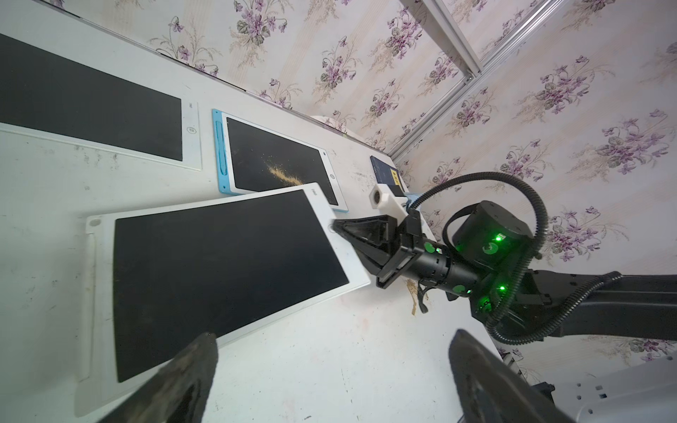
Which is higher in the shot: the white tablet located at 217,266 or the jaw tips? the white tablet located at 217,266
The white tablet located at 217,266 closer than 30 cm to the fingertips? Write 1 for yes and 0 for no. 1
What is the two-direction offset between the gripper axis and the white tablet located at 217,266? left: 12.5 cm, down: 7.8 cm
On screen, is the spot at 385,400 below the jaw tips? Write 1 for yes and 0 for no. 1
